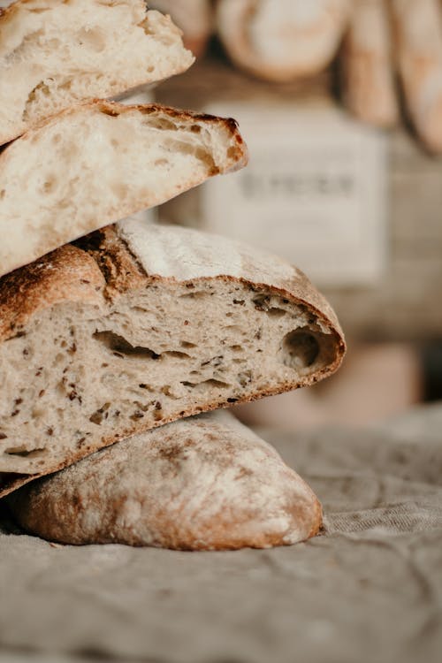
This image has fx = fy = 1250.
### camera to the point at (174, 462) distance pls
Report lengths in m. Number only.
0.8

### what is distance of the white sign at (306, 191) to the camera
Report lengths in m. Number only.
1.5

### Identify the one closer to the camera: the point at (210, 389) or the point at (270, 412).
point at (210, 389)

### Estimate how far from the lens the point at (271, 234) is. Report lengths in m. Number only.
1.5

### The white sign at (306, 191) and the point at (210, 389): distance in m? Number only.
0.7

